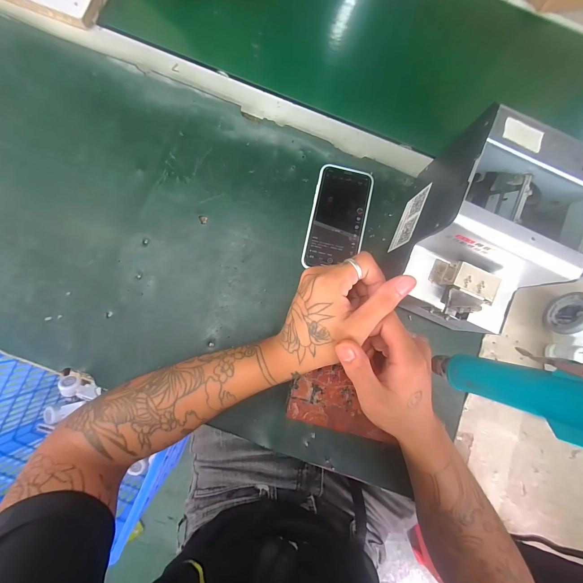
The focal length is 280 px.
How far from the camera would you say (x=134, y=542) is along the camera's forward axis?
0.96m

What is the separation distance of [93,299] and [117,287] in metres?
0.03

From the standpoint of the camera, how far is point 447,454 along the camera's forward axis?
280mm

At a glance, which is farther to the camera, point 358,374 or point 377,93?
point 377,93

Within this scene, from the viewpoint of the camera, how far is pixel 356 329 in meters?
0.25

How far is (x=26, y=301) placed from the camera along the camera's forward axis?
1.125ft

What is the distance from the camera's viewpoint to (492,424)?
36.5 cm

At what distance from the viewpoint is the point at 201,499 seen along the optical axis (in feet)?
1.52

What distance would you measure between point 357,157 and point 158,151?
10.68 inches

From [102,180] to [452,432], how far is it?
0.57 metres

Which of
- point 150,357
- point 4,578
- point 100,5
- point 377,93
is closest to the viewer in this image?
point 4,578

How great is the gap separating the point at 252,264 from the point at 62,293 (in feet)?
0.78

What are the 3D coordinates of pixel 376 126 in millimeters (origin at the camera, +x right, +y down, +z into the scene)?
(205, -400, 677)

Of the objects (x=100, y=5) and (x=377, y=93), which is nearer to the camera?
(x=100, y=5)

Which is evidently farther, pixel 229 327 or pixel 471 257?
pixel 229 327

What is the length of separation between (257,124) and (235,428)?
398 mm

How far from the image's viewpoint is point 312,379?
1.051 ft

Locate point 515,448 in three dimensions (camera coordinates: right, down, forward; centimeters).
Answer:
(29.2, 20.6, 36.5)

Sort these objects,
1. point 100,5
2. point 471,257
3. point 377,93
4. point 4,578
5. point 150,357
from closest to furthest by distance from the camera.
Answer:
point 4,578 → point 471,257 → point 150,357 → point 100,5 → point 377,93

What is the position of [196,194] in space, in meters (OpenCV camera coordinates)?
(-0.127, -0.130, 0.372)

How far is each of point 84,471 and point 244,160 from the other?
385mm

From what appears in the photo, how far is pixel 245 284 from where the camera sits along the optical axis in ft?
1.20

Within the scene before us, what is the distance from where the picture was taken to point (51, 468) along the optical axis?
24.3 cm
